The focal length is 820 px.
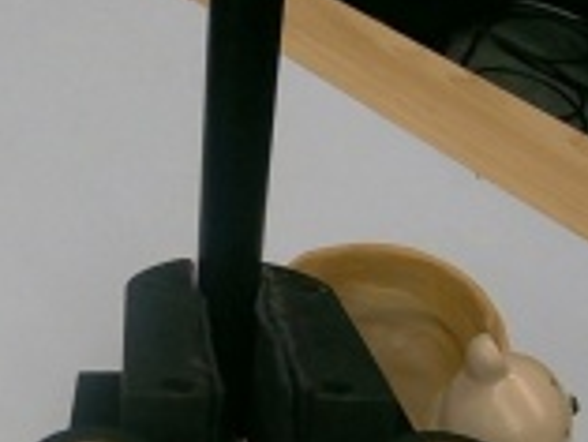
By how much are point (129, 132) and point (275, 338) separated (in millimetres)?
306

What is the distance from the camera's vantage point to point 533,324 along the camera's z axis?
1.084 feet

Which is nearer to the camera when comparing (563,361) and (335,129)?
(563,361)

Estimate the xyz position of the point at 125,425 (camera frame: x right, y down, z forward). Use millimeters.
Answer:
(-16, 20, 77)

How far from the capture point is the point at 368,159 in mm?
393

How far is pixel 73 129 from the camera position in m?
0.379

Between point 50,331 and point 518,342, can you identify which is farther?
point 518,342

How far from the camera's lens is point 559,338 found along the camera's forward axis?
0.327m

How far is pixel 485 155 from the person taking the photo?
442 mm

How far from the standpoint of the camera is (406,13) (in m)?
1.740

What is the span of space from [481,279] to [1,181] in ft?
0.677

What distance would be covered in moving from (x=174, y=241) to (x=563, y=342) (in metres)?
0.155

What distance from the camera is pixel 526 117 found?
0.473 m

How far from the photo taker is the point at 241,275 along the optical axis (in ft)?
0.327

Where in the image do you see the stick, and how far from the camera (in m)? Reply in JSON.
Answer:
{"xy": [241, 80], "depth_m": 0.091}

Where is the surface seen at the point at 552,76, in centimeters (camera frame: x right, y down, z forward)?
(50.6, -28.3, 178.1)

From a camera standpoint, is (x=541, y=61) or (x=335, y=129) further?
(x=541, y=61)

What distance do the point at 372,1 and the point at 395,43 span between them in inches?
47.91
